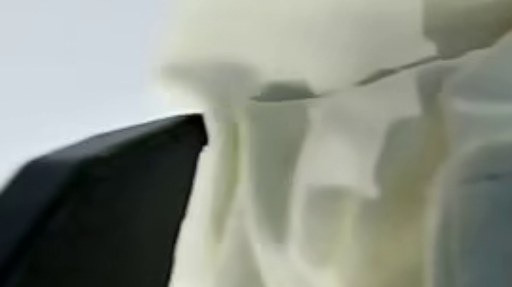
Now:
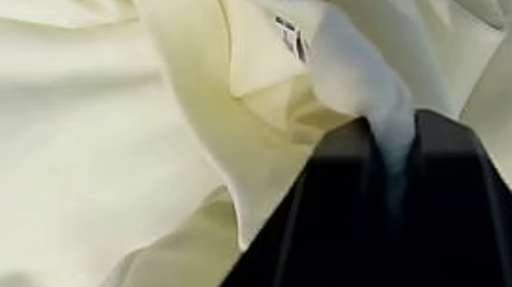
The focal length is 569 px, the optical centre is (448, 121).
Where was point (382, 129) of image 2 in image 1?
moved
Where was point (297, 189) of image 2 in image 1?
on the gripper
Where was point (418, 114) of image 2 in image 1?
moved
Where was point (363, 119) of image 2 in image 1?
moved
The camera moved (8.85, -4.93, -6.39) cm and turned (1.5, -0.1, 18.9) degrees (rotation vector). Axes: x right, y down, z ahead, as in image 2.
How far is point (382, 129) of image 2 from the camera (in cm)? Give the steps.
Match in image 1: it moved, so can't triangulate
Depth ≈ 8.1 cm
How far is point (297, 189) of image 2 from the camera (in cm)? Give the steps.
Match in image 1: it moves with the camera, so can't triangulate
Depth ≈ 7.2 cm
